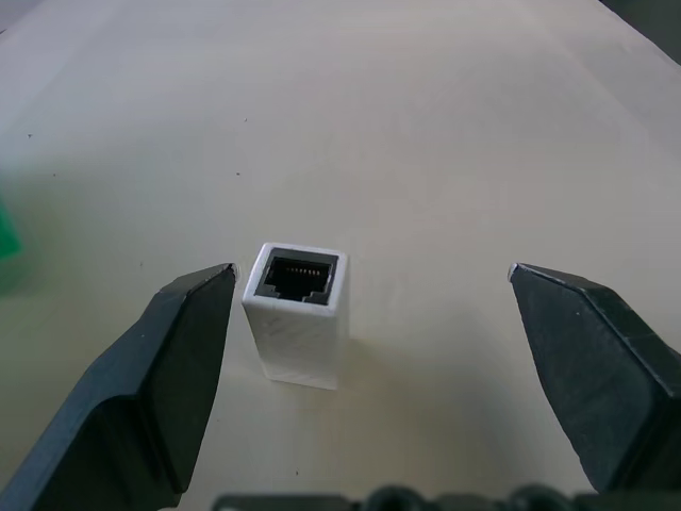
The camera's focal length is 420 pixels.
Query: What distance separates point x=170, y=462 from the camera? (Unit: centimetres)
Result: 6.6 centimetres
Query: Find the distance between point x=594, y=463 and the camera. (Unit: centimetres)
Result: 7.0 centimetres
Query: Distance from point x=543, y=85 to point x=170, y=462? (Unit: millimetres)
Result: 239 millimetres
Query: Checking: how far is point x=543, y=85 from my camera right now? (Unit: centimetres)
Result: 22.0 centimetres
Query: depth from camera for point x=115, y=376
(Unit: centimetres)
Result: 6.1 centimetres
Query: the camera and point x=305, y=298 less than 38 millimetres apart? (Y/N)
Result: N
